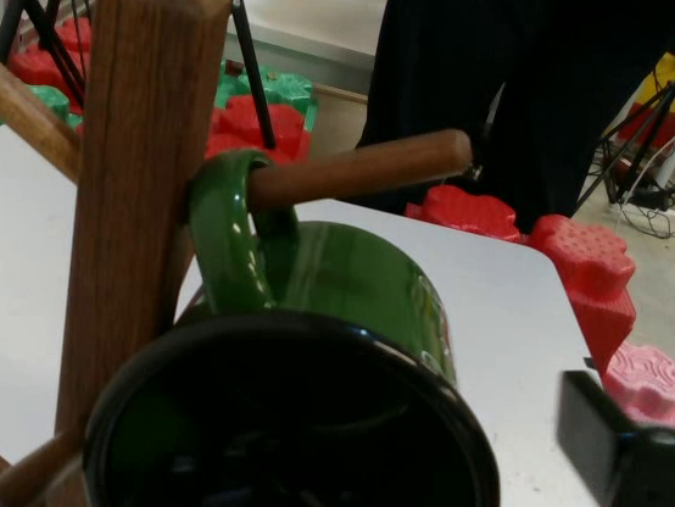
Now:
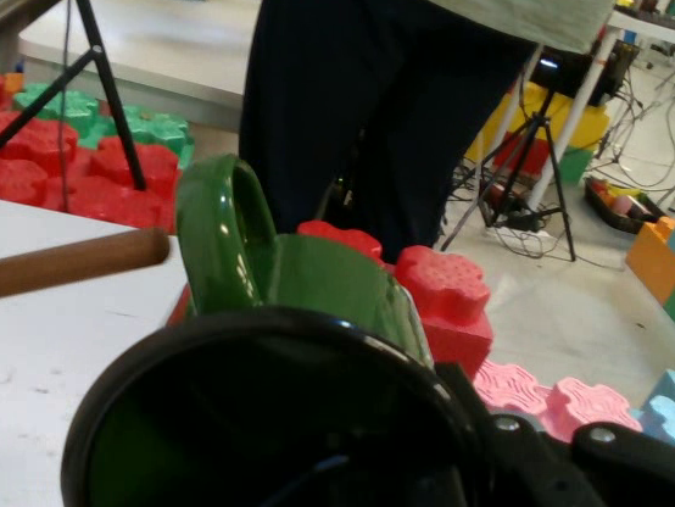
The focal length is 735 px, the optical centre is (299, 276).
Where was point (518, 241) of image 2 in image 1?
[645, 220]
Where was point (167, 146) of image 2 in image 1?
[293, 106]
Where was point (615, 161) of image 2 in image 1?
out of view
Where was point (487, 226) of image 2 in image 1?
[611, 202]
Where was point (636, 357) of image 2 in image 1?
out of view
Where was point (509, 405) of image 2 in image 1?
[646, 388]
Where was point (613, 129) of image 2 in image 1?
out of view
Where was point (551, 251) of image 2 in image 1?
out of view
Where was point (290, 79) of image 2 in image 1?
[431, 34]
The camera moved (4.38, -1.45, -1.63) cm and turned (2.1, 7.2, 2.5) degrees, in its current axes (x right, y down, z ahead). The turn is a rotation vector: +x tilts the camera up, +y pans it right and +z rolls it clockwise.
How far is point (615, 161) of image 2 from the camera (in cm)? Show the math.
Same point in image 1: out of view, so can't triangulate
Depth ≈ 373.7 cm
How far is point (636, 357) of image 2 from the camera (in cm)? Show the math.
Same point in image 1: out of view, so can't triangulate
Depth ≈ 214.3 cm
